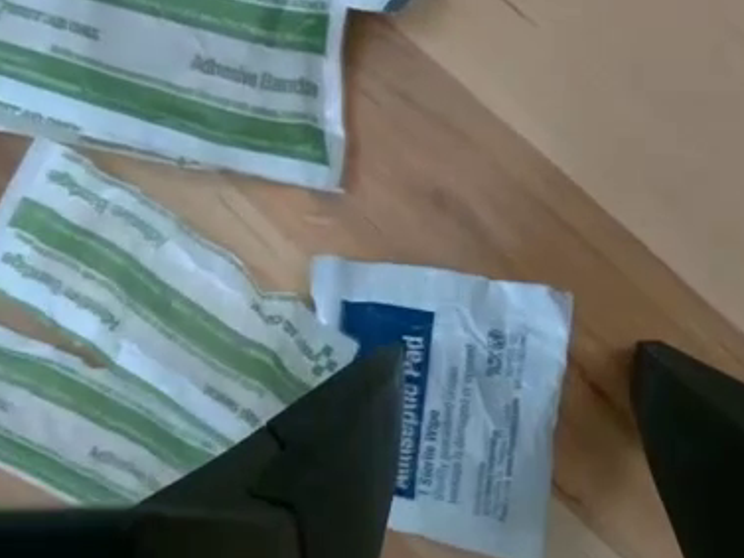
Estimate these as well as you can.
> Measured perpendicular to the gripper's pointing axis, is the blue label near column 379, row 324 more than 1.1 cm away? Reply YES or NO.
YES
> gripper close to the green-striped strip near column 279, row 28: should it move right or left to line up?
left
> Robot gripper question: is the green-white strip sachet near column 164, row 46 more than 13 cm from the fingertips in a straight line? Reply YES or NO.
NO
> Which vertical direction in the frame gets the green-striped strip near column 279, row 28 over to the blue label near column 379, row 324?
down
